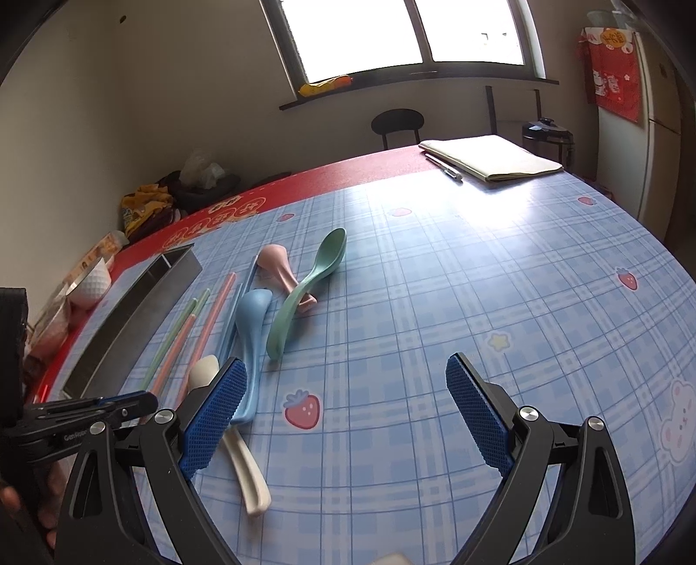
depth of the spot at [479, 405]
7.8 cm
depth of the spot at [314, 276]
23.3 cm
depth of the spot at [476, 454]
10.8 cm
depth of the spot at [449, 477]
10.4 cm
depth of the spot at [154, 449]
5.0 cm
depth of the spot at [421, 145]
49.2 cm
